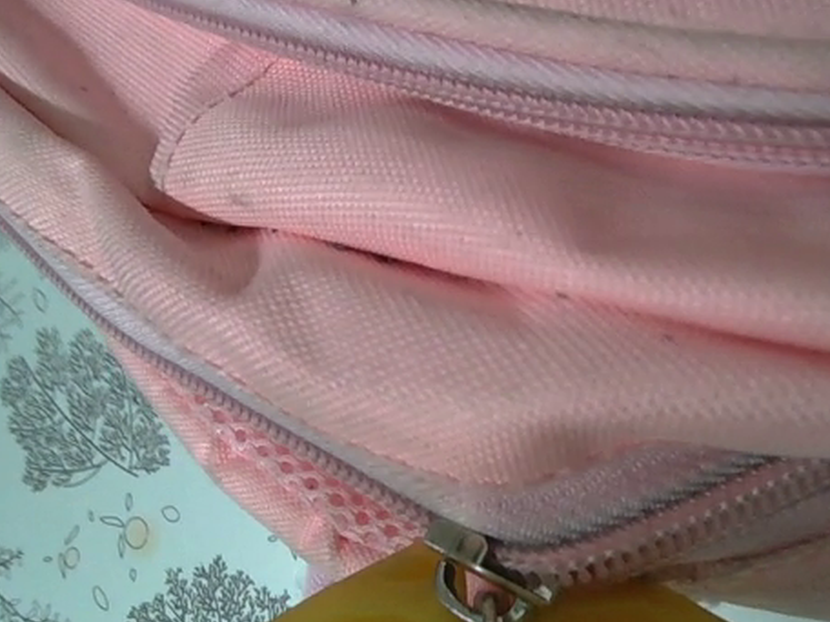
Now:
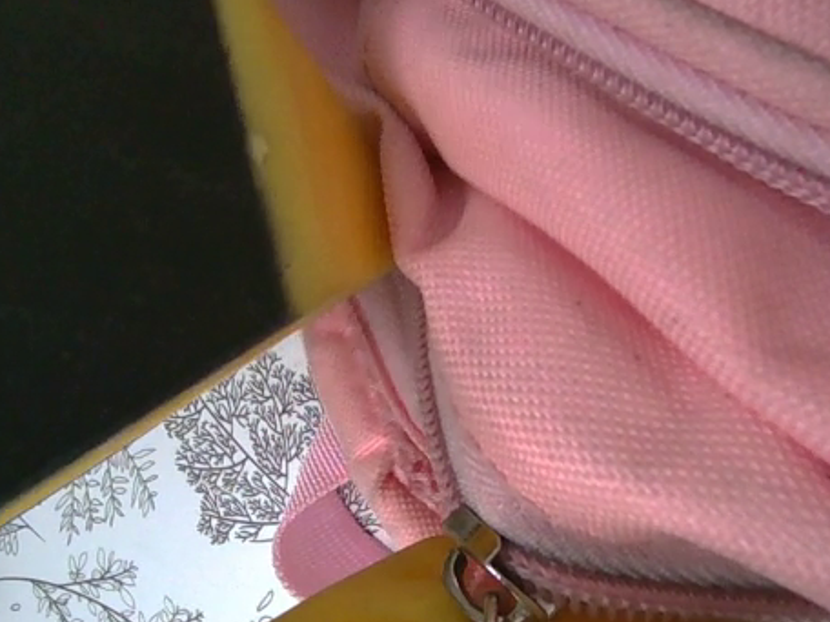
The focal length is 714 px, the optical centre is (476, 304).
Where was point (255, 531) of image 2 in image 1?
[67, 478]
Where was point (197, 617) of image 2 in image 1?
[17, 555]
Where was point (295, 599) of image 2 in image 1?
[95, 531]
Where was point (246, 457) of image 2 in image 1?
[63, 417]
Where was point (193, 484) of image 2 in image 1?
[21, 443]
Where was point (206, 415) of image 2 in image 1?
[34, 385]
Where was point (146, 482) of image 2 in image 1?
out of view
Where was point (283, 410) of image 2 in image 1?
[93, 376]
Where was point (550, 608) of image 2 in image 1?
on the gripper
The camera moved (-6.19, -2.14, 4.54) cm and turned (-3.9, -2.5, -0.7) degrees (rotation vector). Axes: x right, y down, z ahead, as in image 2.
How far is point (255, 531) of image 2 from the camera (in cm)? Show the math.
In image 1: (67, 478)
Lens distortion: small
Corrected for the turn = (67, 478) rotated by (3.9, 2.5, 0.7) degrees = (111, 419)
Parallax in x = 111 - 255 = -144 px
Pixels from centre = 111 - 476 = -365 px
Depth = (focal length × move right - pixels from centre × move ahead) / parallax = (714 × (-6.19) - (-365) × 4.54) / (-144) = (-4419.66 - (-1657.1)) / (-144) = -2762.56 / (-144) = 19.2 cm
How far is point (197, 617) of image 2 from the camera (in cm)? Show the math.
In image 1: (17, 555)
Lens distortion: small
Corrected for the turn = (17, 555) rotated by (3.9, 2.5, 0.7) degrees = (66, 491)
Parallax in x = 66 - 197 = -131 px
Pixels from centre = 66 - 476 = -410 px
Depth = (focal length × move right - pixels from centre × move ahead) / parallax = (714 × (-6.19) - (-410) × 4.54) / (-131) = (-4419.66 - (-1861.4)) / (-131) = -2558.26 / (-131) = 19.5 cm
